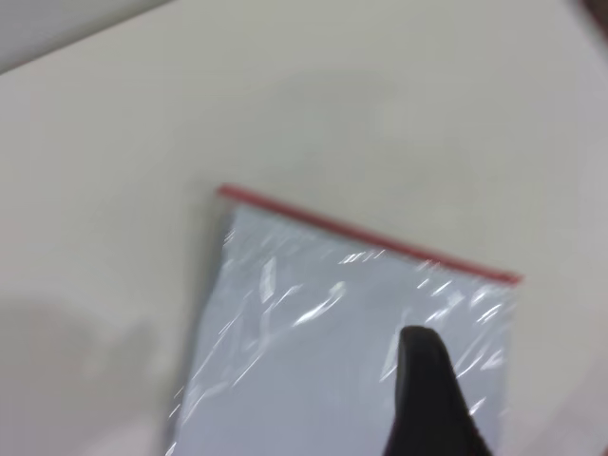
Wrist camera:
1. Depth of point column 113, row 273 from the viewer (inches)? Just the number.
17.6
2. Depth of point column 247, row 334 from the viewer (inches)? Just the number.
19.0
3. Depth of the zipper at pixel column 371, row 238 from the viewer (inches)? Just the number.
21.6
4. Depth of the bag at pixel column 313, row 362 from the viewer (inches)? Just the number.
19.8
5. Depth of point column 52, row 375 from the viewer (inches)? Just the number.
16.5
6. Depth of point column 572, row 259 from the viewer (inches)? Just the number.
25.5
